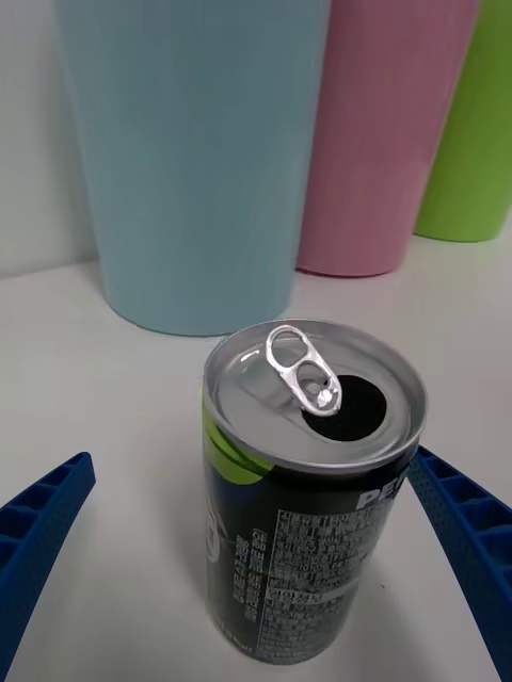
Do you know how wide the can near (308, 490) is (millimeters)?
46 millimetres

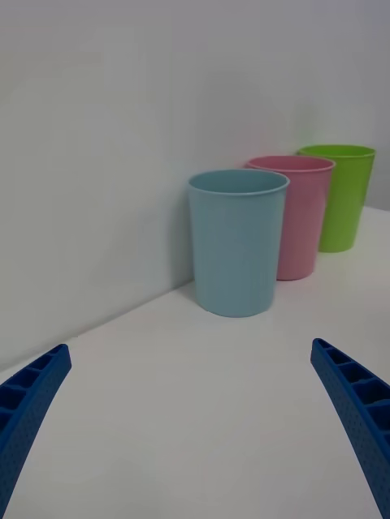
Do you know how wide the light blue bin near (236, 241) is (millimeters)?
145 millimetres

